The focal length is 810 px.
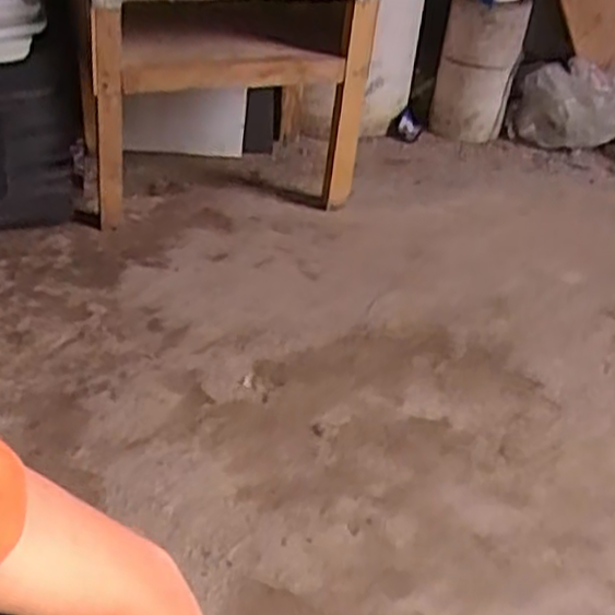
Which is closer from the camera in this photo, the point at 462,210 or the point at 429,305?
the point at 429,305

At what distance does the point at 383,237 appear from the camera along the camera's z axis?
128.8 cm

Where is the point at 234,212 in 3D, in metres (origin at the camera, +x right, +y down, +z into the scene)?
(-0.125, -0.160, 1.391)

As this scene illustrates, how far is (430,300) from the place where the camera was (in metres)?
1.171

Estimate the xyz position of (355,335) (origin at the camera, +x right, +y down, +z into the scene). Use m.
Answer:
(0.064, 0.039, 1.100)

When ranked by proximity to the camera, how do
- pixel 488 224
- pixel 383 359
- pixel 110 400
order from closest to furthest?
pixel 110 400
pixel 383 359
pixel 488 224

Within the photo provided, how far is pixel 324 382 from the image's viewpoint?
3.275ft

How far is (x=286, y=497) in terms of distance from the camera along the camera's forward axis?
844 millimetres

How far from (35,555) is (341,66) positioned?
1.094 meters

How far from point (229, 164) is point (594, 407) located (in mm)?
800

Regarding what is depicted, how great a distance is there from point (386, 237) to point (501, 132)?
57.7 centimetres

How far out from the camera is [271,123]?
156.2 centimetres

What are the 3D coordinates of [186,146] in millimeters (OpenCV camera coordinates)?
(-238, -312, 1606)

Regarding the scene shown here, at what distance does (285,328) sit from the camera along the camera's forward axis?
1134 mm

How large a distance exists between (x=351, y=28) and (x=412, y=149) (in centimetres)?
43.1

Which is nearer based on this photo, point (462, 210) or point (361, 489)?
point (361, 489)

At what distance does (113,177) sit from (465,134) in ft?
2.488

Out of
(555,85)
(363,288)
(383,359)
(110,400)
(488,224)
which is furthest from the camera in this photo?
(555,85)

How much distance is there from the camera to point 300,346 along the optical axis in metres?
1.074

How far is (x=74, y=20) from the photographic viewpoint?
1.335 m

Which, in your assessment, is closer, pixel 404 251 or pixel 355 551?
pixel 355 551

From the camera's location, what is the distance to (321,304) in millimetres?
1168

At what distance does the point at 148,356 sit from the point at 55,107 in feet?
1.504
